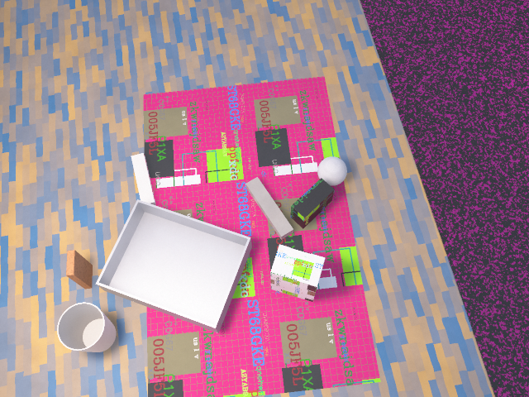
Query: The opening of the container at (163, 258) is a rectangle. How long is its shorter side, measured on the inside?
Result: 16.1 cm
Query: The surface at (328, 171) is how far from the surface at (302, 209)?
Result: 9.5 cm
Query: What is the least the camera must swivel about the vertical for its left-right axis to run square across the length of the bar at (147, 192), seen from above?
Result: 14 deg
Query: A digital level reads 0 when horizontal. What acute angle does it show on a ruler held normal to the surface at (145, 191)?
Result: 90 deg
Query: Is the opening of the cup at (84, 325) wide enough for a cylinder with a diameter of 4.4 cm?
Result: yes
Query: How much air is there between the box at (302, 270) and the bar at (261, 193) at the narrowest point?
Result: 4.7 cm
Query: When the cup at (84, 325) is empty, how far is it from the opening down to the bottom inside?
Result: 9.1 cm
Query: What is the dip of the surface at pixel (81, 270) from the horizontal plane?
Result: 90 deg
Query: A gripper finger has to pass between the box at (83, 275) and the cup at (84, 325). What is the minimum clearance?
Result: 5.0 cm
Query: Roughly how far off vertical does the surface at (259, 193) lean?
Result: 89 deg
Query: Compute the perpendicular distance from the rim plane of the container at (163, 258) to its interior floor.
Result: 4.9 cm
